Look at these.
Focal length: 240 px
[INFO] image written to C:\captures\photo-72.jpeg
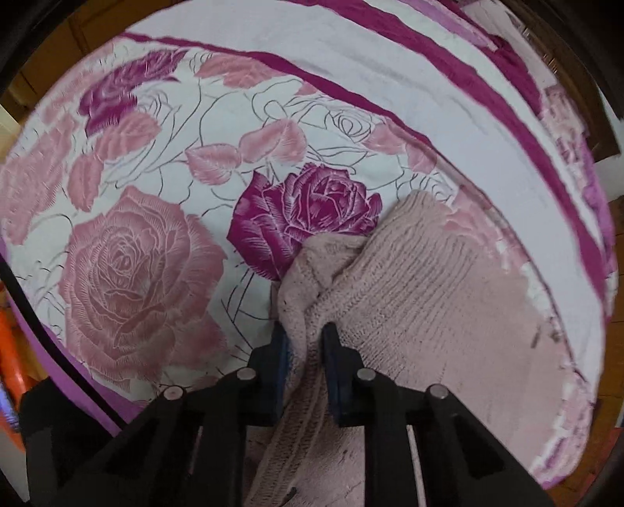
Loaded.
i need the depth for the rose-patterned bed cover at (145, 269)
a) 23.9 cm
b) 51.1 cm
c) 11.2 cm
c

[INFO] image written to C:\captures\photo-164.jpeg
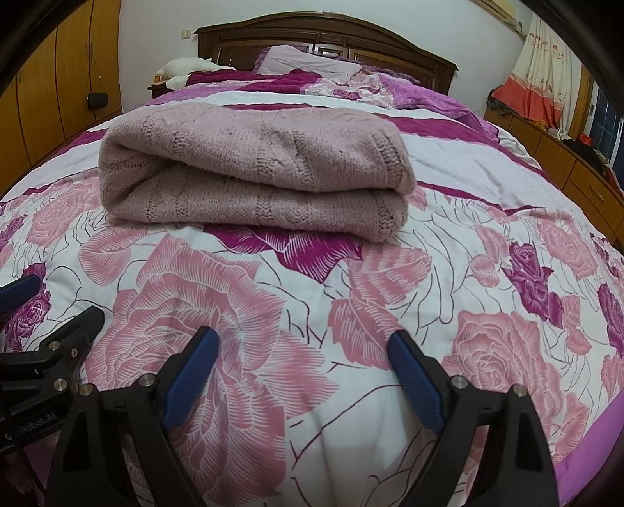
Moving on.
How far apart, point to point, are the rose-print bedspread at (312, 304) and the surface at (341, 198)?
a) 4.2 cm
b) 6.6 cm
b

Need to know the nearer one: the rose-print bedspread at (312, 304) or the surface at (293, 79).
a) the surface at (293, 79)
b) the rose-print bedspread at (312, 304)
b

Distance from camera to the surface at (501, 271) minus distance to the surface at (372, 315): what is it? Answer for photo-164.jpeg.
2.4 cm.

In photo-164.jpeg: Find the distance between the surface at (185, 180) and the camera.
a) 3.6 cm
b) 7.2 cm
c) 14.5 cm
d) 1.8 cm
c

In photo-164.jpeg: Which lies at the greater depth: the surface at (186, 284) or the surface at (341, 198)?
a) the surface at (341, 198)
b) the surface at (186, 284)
a

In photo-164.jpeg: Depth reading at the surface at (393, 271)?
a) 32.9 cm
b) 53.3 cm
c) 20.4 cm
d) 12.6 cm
d

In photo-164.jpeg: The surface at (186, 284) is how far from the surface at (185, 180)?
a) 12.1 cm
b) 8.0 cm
b

